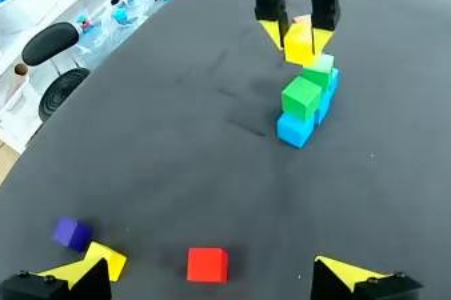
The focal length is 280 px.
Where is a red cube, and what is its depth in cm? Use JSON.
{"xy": [206, 262], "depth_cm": 23.4}
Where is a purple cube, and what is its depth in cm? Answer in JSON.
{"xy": [72, 235], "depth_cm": 27.8}
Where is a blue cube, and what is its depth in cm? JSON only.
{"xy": [295, 131], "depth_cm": 27.8}
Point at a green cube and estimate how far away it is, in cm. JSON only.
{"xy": [300, 95], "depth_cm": 25.9}
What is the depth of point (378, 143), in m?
0.276
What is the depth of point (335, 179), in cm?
27.1
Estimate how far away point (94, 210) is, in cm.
32.1
